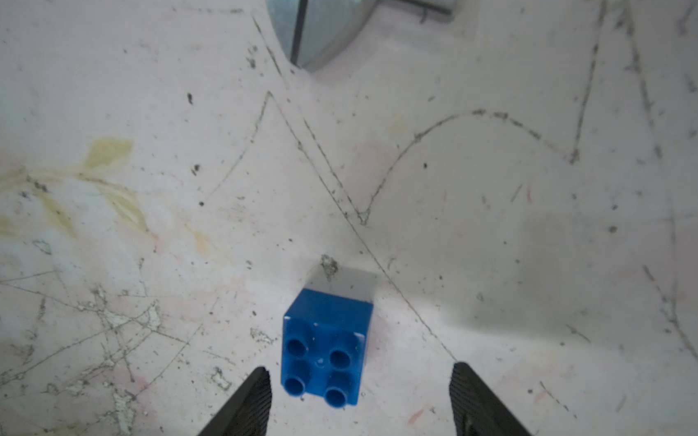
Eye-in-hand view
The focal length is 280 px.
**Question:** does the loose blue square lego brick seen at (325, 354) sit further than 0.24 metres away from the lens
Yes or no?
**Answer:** no

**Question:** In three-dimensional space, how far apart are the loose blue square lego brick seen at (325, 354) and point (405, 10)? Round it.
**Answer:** about 0.11 metres

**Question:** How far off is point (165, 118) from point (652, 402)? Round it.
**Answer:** about 0.22 metres

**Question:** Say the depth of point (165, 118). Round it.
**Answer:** about 0.11 metres

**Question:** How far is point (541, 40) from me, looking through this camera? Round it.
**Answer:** about 0.08 metres

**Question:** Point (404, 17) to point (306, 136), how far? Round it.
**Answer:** about 0.05 metres

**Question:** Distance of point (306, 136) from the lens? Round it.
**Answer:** about 0.10 metres

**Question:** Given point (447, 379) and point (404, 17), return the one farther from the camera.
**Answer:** point (447, 379)

